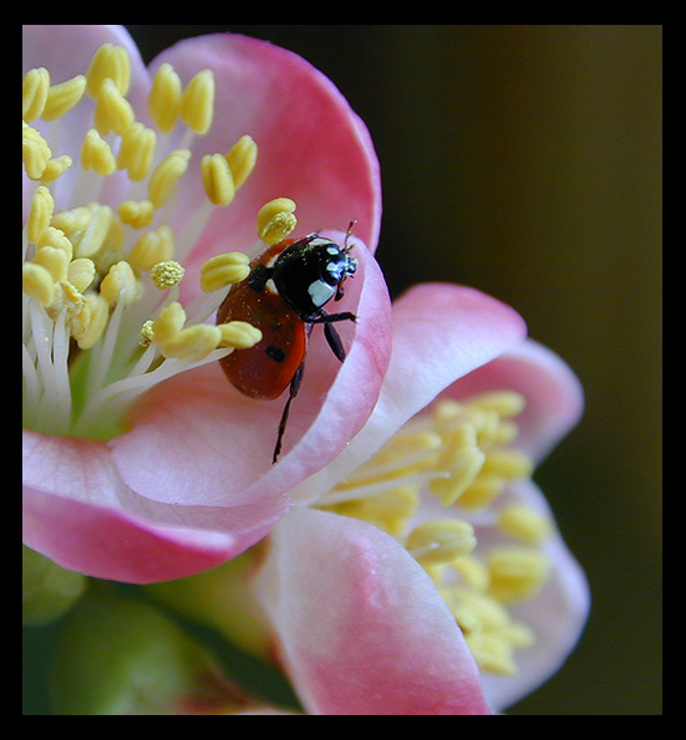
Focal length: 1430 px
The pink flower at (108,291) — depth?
5.7 cm.
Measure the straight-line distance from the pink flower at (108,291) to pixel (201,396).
0.6 cm.
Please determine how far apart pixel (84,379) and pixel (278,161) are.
1.3 cm.
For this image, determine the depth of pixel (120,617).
6.1 cm.
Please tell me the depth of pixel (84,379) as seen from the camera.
6.0 cm.
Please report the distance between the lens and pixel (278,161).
6.3 cm.
